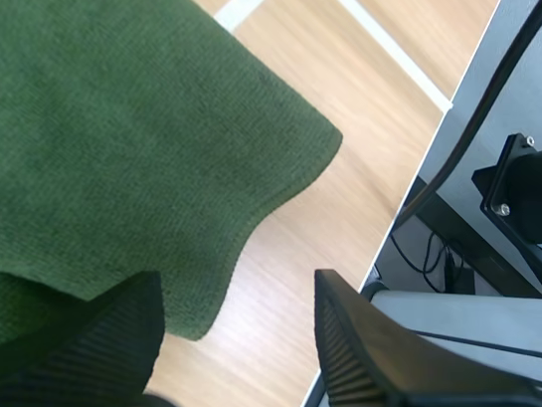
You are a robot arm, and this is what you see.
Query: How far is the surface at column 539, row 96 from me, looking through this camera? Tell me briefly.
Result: It's about 25.4 inches away.
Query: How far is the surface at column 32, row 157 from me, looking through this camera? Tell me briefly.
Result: It's about 5.2 inches away.
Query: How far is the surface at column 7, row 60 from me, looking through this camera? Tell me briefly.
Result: It's about 5.2 inches away.
